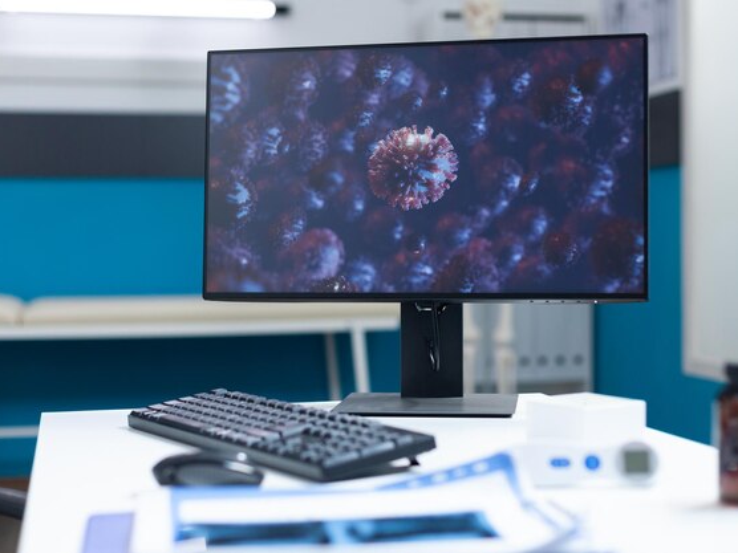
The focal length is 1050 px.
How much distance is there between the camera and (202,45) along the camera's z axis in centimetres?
353

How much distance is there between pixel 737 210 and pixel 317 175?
172 centimetres

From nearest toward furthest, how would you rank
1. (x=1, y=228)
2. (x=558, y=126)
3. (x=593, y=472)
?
(x=593, y=472), (x=558, y=126), (x=1, y=228)

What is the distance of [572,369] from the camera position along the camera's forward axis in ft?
12.1

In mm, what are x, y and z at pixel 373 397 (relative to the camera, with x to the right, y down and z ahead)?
(6, 153, 1328)

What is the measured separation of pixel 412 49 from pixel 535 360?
2.50m

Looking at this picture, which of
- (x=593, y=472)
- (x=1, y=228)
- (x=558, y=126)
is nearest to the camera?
(x=593, y=472)

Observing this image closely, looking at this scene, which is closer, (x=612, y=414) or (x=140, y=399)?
(x=612, y=414)

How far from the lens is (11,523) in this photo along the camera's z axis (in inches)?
104

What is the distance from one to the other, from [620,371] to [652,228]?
0.54 m

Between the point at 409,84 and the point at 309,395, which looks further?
the point at 309,395

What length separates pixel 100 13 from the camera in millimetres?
3458

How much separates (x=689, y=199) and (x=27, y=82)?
2073 millimetres

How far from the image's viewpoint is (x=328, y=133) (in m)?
1.30

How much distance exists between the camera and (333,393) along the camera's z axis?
3.34 meters

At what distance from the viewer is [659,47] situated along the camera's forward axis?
322 centimetres

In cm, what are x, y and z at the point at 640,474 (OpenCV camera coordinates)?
(21, 15, 80)

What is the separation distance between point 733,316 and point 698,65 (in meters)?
0.72

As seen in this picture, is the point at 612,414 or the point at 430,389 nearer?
the point at 612,414

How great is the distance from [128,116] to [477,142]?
7.42 feet

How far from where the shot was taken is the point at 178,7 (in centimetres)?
350

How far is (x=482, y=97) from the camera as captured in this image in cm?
127

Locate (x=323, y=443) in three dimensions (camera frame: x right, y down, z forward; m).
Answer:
(-0.04, 0.14, 0.87)
